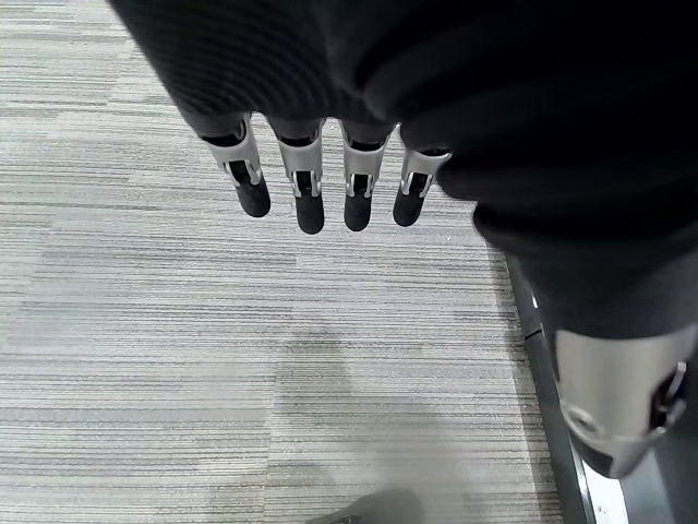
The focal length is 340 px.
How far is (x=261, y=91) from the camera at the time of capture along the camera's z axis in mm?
73

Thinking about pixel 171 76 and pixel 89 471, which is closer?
pixel 171 76

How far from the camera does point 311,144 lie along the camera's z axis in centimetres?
13.3

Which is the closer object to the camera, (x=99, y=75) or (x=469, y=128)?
(x=469, y=128)

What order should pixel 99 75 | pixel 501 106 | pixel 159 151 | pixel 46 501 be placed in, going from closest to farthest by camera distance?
pixel 501 106, pixel 46 501, pixel 159 151, pixel 99 75

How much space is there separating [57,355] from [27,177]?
1.243 ft

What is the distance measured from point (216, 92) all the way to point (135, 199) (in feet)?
2.310

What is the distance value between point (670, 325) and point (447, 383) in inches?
20.43

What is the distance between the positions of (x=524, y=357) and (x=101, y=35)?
1211 mm

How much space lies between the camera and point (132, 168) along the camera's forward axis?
67.8 cm

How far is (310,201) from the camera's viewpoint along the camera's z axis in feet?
0.566

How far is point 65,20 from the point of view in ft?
2.846

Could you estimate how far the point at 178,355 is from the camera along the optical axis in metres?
0.539

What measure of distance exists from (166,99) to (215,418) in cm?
69.7

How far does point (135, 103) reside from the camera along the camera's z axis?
2.475 ft

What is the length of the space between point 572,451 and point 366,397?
0.925 feet

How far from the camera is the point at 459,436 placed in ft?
1.695

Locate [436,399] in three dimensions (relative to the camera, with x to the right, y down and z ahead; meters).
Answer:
(0.126, 0.185, 0.537)

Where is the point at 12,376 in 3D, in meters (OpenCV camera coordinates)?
(-0.515, 0.141, 0.507)

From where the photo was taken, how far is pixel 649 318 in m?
0.062

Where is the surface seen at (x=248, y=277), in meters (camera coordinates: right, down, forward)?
(-0.191, -0.007, 0.601)

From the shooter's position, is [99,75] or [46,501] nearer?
[46,501]

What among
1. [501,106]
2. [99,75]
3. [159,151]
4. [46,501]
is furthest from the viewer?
[99,75]
